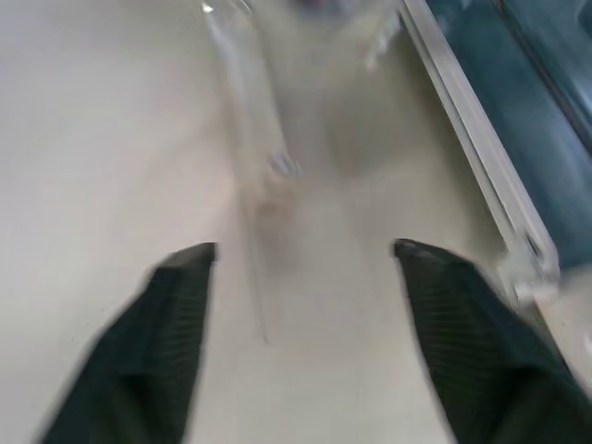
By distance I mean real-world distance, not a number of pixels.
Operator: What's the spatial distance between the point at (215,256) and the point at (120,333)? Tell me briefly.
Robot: Straight line: 40 millimeters.
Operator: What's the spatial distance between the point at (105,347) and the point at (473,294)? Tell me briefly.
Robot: Straight line: 66 millimeters.
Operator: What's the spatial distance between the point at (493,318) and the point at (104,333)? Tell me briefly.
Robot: Straight line: 67 millimeters.
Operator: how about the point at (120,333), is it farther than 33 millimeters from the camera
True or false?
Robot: true
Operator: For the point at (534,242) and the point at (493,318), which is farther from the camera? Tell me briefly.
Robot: Probably the point at (534,242).
